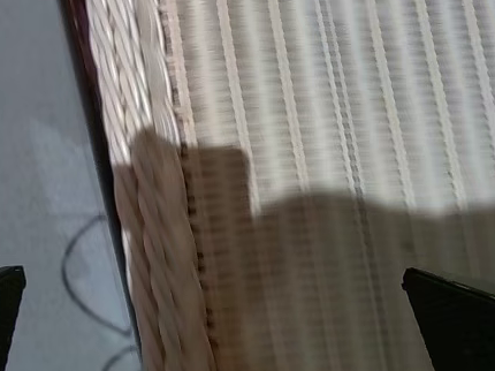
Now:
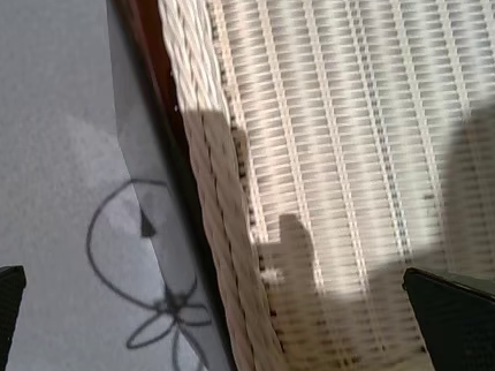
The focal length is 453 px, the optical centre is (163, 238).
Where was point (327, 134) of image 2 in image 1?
[293, 168]
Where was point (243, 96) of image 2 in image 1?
[198, 119]
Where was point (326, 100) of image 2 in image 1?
[293, 130]
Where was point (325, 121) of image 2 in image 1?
[291, 153]
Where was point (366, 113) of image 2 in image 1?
[339, 146]
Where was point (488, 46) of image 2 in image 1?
[478, 82]
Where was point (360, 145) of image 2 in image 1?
[332, 182]
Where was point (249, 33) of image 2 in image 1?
[207, 48]
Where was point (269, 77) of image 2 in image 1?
[229, 99]
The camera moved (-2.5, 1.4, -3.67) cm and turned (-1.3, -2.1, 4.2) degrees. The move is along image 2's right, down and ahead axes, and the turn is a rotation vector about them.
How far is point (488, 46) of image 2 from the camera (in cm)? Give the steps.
Same point in image 1: (478, 82)
Lens distortion: too large to triangulate
Depth ≈ 24.0 cm
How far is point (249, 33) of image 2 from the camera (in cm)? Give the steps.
Same point in image 1: (207, 48)
Lens distortion: small
Corrected for the turn = (207, 48) rotated by (1.3, 2.1, -4.2) degrees = (210, 32)
Parallax in x = 210 - 249 = -39 px
Pixels from centre = 210 - 163 = 47 px
Depth = (focal length · move right - pixels from centre · move ahead) / parallax = (453 · (-2.5) - 47 · (-3.67)) / (-39) = (-1132.5 - (-172.49)) / (-39) = -960.01 / (-39) = 24.6 cm
